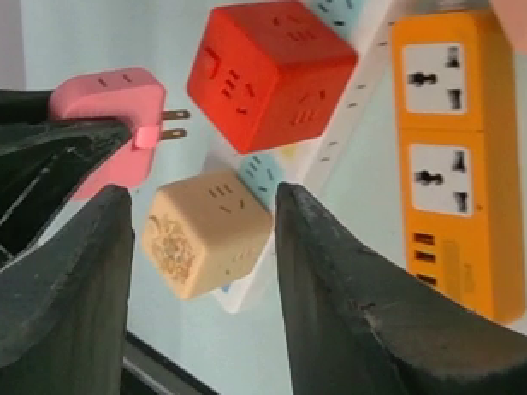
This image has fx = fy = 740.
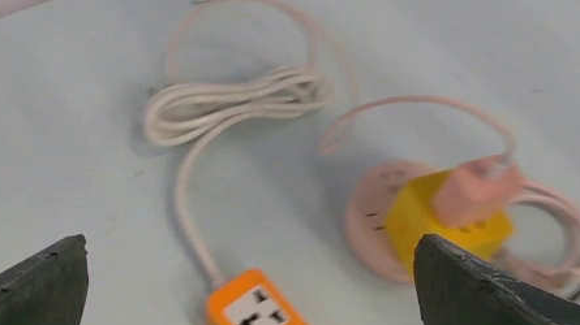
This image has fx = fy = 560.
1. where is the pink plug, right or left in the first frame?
Left.
